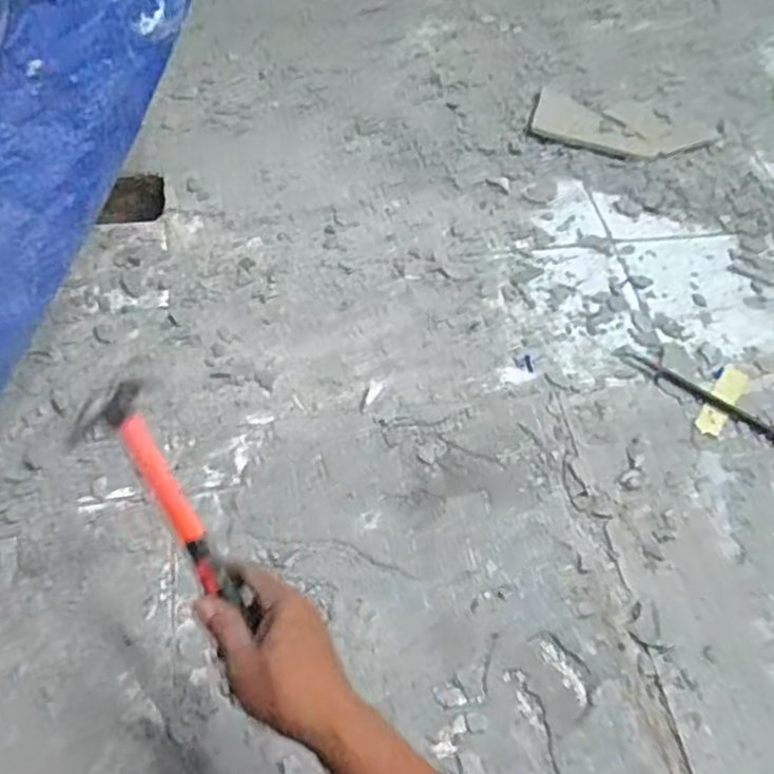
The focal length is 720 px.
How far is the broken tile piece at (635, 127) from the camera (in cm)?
110.9
